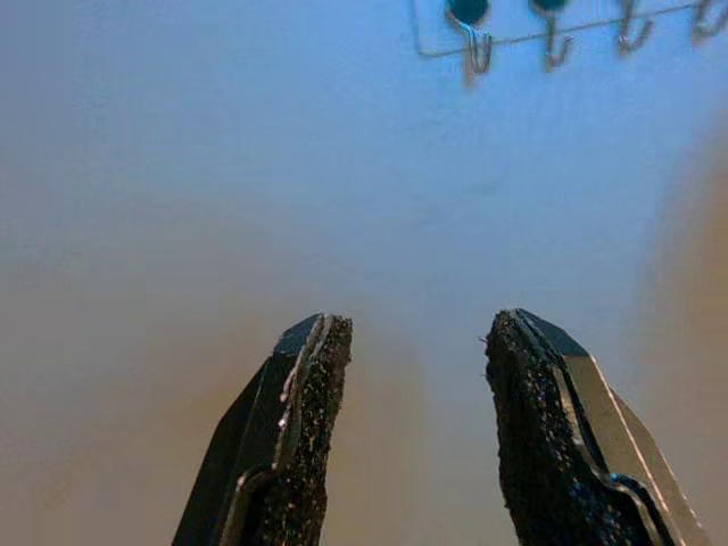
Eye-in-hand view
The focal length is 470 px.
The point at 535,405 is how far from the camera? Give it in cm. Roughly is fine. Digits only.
8
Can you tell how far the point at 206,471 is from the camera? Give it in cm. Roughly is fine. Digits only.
7
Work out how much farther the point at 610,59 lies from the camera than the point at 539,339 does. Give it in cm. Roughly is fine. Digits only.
7
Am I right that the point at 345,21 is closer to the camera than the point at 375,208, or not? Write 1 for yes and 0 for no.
1
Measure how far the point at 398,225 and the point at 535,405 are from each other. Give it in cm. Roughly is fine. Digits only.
10
